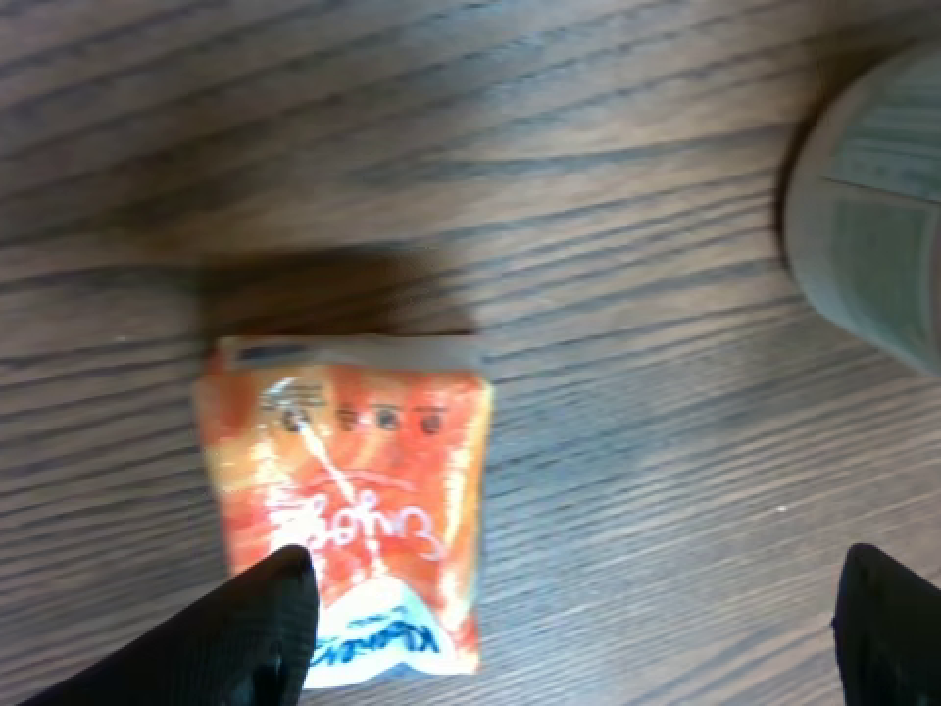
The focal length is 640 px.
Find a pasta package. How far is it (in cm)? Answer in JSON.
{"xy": [344, 420], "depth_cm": 11.2}
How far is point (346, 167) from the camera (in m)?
0.122
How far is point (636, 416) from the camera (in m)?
0.161
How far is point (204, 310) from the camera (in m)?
0.126
